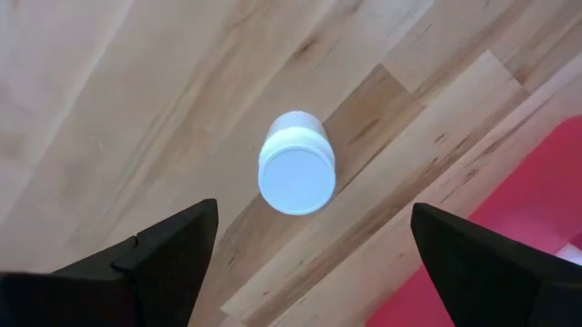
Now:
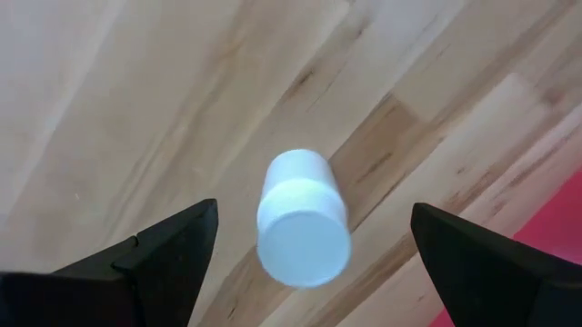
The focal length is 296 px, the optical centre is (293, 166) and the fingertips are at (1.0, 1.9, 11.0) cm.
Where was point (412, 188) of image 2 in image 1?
[396, 152]
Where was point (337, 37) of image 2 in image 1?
[336, 11]
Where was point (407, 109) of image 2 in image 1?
[395, 79]
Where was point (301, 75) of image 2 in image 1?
[303, 44]
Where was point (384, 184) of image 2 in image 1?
[371, 148]
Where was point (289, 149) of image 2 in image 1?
[289, 110]
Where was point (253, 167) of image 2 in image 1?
[256, 126]
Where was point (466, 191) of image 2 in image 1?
[443, 157]
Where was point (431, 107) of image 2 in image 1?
[415, 79]
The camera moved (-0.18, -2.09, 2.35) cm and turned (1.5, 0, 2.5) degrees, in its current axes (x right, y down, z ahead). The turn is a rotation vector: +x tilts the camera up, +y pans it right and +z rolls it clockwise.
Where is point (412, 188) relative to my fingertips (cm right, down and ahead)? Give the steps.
In image 1: (396, 152)
Lens distortion: small
Corrected for the turn = (396, 152) rotated by (-1.5, 0, -2.5) degrees = (395, 155)
Parallax in y = 155 - 188 = -33 px
Pixels from centre = 155 - 166 = -11 px
Depth = (focal length * move down - pixels from centre * move ahead) / parallax = (296 * (-2.09) - (-11) * 2.35) / (-33) = (-618.64 - (-25.85)) / (-33) = -592.79 / (-33) = 18.0 cm
Right of the camera = (x - centre x) * depth / focal length = (412 - 293) * 18.0 / 296 = 7.2 cm
Down from the camera = (y - centre y) * depth / focal length = (188 - 166) * 18.0 / 296 = 1.3 cm
Offset = (right, down, depth) - fingertips = (7.2, 1.3, 18.0) - (1.0, 1.9, 11.0) = (6.2, -0.6, 7.0) cm
Would closing now pinch that exact spot? no
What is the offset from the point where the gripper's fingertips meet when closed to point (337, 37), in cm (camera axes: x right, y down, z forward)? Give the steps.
In image 1: (336, 11)
Lens distortion: small
Corrected for the turn = (336, 11) rotated by (-1.5, 0, -2.5) degrees = (329, 19)
Parallax in y = 19 - 37 = -18 px
Pixels from centre = 19 - 166 = -147 px
Depth = (focal length * move down - pixels from centre * move ahead) / parallax = (296 * (-2.09) - (-147) * 2.35) / (-18) = (-618.64 - (-345.45)) / (-18) = -273.19 / (-18) = 15.2 cm
Right of the camera = (x - centre x) * depth / focal length = (337 - 293) * 15.2 / 296 = 2.3 cm
Down from the camera = (y - centre y) * depth / focal length = (37 - 166) * 15.2 / 296 = -6.6 cm
Offset = (right, down, depth) - fingertips = (2.3, -6.6, 15.2) - (1.0, 1.9, 11.0) = (1.3, -8.5, 4.2) cm
Would closing now pinch that exact spot? no
